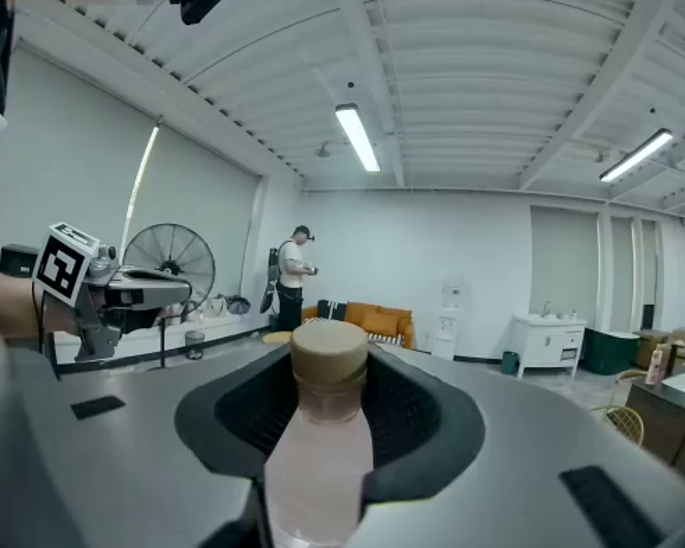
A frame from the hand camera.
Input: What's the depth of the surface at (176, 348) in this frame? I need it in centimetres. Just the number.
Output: 213.5
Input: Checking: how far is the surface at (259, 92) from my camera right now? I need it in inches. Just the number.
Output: 64.9
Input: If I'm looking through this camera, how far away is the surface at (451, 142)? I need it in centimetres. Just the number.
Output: 224.5
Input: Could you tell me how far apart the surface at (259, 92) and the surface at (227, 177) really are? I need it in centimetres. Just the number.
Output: 143.0
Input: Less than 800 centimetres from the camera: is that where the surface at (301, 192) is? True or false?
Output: True
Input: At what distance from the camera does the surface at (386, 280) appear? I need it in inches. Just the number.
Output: 142.1
